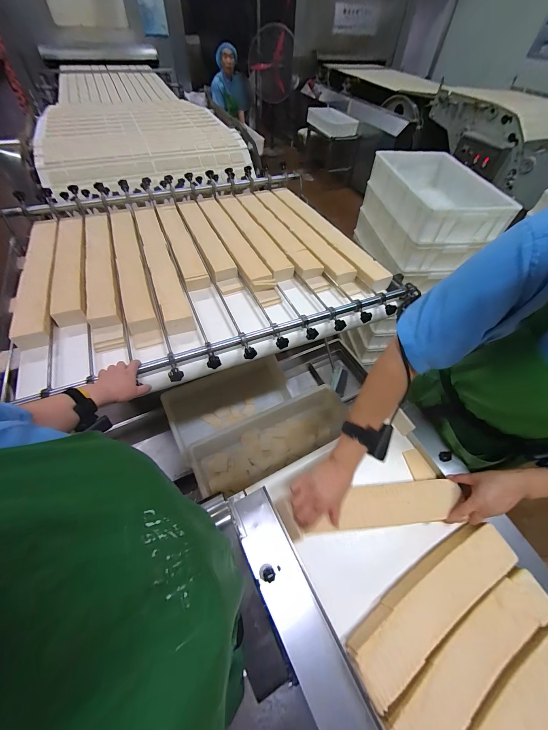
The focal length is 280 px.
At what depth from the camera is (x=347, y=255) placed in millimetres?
1033

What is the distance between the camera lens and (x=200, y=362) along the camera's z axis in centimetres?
77.4

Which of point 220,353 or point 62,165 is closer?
point 220,353

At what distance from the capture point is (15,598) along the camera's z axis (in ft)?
0.532

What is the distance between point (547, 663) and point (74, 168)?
2.319 m

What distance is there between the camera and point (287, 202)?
1246 mm

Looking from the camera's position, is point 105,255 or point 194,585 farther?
point 105,255

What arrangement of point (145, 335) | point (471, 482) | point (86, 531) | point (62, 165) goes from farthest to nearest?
point (62, 165), point (145, 335), point (471, 482), point (86, 531)

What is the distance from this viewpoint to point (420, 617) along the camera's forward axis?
49.3 centimetres

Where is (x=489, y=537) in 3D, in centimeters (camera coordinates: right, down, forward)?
(42.2, 33.8, 55.6)

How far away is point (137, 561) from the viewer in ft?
0.761

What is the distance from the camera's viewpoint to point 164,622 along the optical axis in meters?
0.222

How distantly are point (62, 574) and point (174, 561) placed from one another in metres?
0.096

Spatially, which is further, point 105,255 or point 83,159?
point 83,159

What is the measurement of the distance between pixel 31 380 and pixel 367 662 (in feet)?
3.106

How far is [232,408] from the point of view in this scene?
1687 millimetres

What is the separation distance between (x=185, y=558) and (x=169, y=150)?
2.061 meters

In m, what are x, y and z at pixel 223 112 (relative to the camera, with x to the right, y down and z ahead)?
(-0.374, -1.875, 2.104)

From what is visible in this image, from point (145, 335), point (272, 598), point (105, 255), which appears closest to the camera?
point (272, 598)

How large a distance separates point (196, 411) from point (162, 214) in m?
0.997

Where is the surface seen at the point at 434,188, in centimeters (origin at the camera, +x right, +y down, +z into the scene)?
(90.7, -100.1, 160.8)

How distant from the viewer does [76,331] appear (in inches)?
32.62

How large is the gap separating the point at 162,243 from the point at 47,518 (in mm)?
1052
